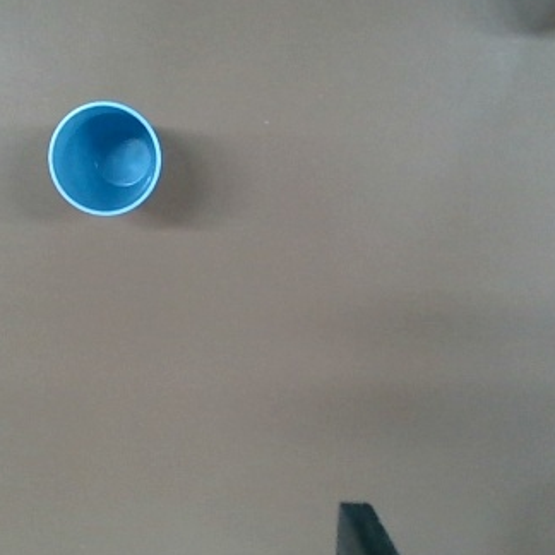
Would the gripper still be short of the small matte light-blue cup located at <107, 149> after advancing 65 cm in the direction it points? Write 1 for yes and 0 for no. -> 0
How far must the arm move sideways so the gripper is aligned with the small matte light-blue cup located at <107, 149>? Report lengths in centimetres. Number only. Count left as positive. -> +5.8
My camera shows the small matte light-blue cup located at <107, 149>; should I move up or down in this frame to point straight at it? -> up
